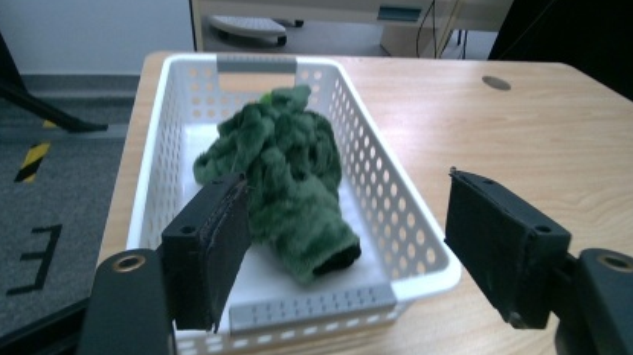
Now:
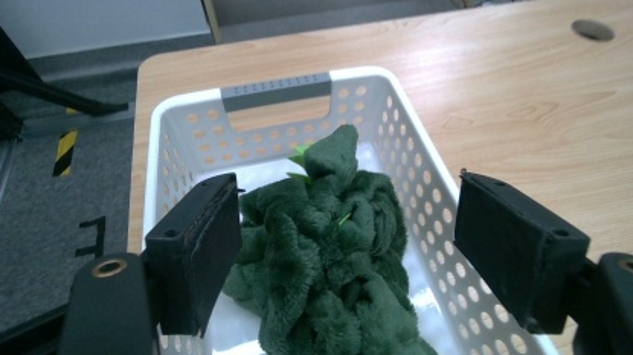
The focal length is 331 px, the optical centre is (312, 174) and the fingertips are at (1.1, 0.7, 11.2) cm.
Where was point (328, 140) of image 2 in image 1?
[289, 89]
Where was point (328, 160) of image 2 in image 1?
[287, 94]
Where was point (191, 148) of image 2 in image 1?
[186, 99]
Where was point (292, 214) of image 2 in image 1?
[260, 119]
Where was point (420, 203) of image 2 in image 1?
[357, 157]
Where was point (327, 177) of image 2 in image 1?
[285, 102]
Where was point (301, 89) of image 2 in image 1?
[274, 65]
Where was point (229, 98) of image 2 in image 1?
[222, 62]
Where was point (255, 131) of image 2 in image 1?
[236, 94]
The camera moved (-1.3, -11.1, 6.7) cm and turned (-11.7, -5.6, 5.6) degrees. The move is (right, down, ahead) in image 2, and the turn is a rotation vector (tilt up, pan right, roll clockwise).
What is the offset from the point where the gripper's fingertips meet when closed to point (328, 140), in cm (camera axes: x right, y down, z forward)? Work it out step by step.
Match in image 1: (289, 89)
Lens distortion: small
Without the rotation = (289, 89) rotated by (11.7, 5.6, -5.6) degrees = (309, 14)
Parallax in y = 14 - 140 = -126 px
Pixels from centre = 14 - 174 = -160 px
Depth = (focal length * move down - pixels from centre * move ahead) / parallax = (331 * (-11.1) - (-160) * 6.7) / (-126) = (-3674.1 - (-1072)) / (-126) = -2602.1 / (-126) = 20.7 cm
Right of the camera = (x - centre x) * depth / focal length = (328 - 312) * 20.7 / 331 = 1.0 cm
Down from the camera = (y - centre y) * depth / focal length = (140 - 174) * 20.7 / 331 = -2.1 cm
From the fingertips = (right, down, depth) - fingertips = (1.0, -2.1, 20.7) - (1.1, 0.7, 11.2) = (-0.1, -2.8, 9.5) cm
Would closing now pinch that exact spot? no
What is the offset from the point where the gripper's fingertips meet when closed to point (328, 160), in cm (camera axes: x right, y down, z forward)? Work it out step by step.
Match in image 1: (287, 94)
Lens distortion: small
Without the rotation = (287, 94) rotated by (11.7, 5.6, -5.6) degrees = (307, 20)
Parallax in y = 20 - 160 = -140 px
Pixels from centre = 20 - 174 = -154 px
Depth = (focal length * move down - pixels from centre * move ahead) / parallax = (331 * (-11.1) - (-154) * 6.7) / (-140) = (-3674.1 - (-1031.8)) / (-140) = -2642.3 / (-140) = 18.9 cm
Right of the camera = (x - centre x) * depth / focal length = (328 - 312) * 18.9 / 331 = 0.9 cm
Down from the camera = (y - centre y) * depth / focal length = (160 - 174) * 18.9 / 331 = -0.8 cm
From the fingertips = (right, down, depth) - fingertips = (0.9, -0.8, 18.9) - (1.1, 0.7, 11.2) = (-0.2, -1.5, 7.7) cm
Would closing now pinch that exact spot? no
